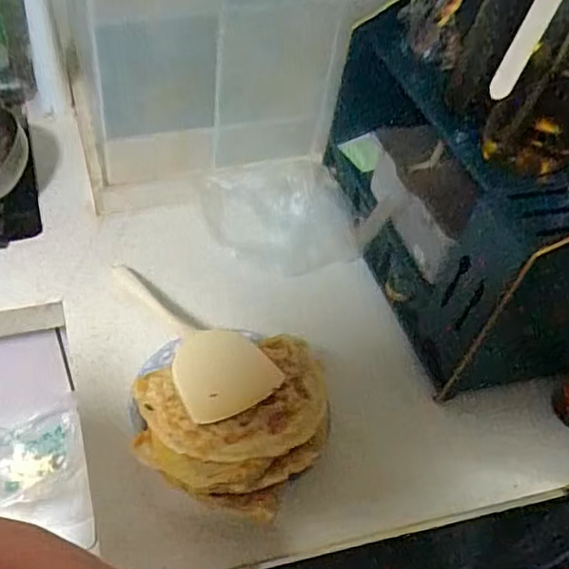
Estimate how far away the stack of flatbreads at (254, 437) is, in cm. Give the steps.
Edge pixels: (137, 430), (329, 430)
Actual span ≈ 18.3 cm
Apparent span = 329 - 137 = 192 px
Focal length ≈ 600 px
Depth = focal length × actual span / apparent span = 600 × 18.3 / 192 = 57.2 cm
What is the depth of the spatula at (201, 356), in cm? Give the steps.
Edge pixels: (123, 265), (208, 425)
Actual span ≈ 19.8 cm
Apparent span = √((208 - 123)² + (425 - 265)²) = 181 px
Depth = focal length × actual span / apparent span = 600 × 19.8 / 181 = 65.6 cm
